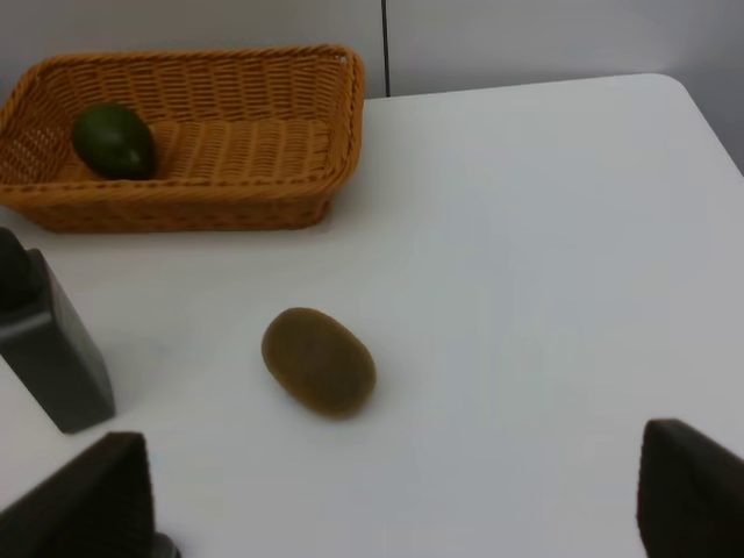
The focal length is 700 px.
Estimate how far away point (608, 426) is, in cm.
42.5
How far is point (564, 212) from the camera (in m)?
0.56
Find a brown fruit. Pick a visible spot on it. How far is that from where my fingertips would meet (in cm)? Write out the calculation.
Where the fingertips would meet: pixel (396, 463), depth ≈ 12.0 cm
Brown fruit: pixel (317, 360), depth ≈ 42.5 cm
Ahead = object depth − fingertip depth = 42.5 − 12.0 = 30.5 cm
Right of the fingertips ≈ -3.6 cm
Down from the fingertips ≈ 1.6 cm
Total distance = √(ahead² + right² + down²) = √(30.5² + (-3.6)² + 1.6²) = 30.8 cm
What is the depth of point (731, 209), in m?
0.55
